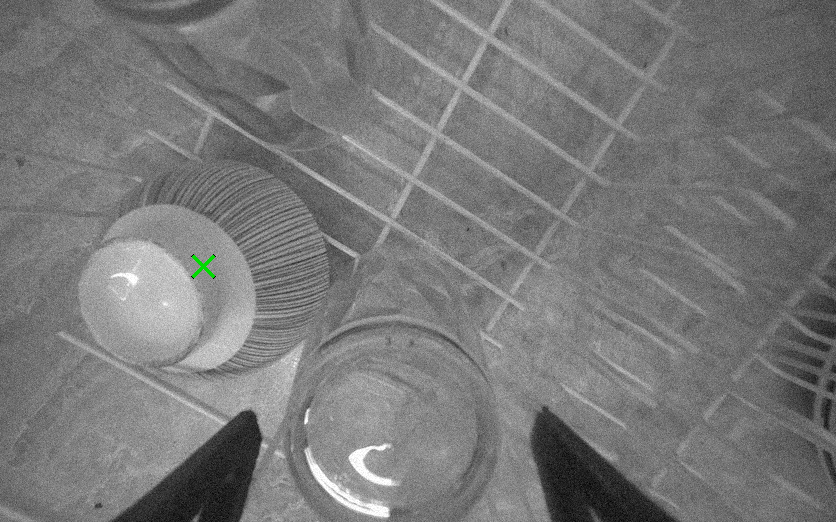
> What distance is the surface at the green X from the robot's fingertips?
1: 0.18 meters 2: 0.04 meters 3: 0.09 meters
3
